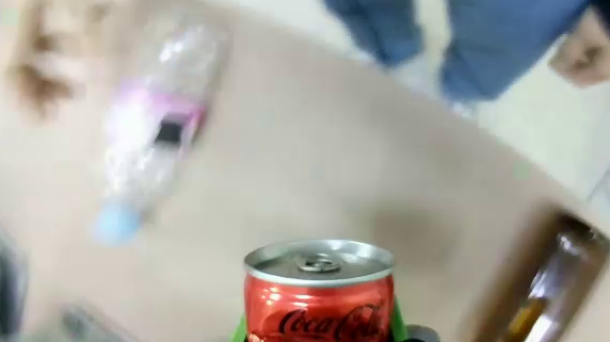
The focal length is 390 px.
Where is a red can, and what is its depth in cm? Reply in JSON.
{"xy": [319, 320], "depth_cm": 10.8}
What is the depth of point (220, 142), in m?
0.24
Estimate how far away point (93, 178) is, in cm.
26.7
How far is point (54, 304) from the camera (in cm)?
29.2
